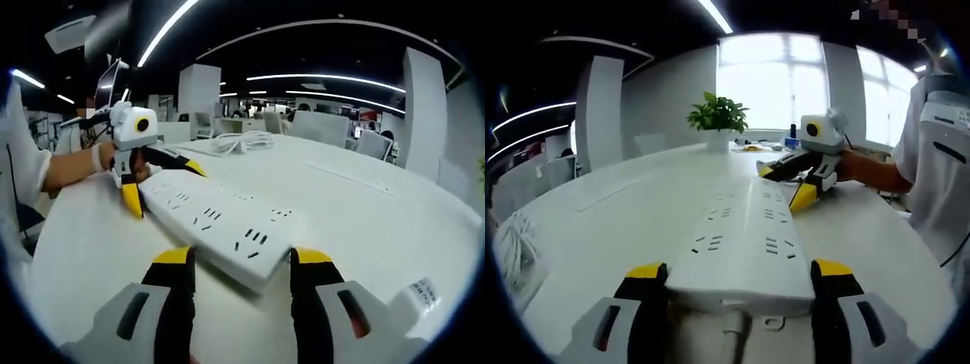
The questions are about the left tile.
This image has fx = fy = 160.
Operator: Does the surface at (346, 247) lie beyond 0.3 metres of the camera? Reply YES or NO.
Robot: NO
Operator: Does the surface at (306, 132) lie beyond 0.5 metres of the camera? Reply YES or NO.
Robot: YES
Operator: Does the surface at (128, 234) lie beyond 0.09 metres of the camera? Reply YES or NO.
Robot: YES
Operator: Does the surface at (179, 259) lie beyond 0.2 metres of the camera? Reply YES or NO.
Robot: NO
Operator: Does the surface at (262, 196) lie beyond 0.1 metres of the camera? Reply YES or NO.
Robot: YES
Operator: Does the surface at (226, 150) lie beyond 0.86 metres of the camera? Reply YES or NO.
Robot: NO
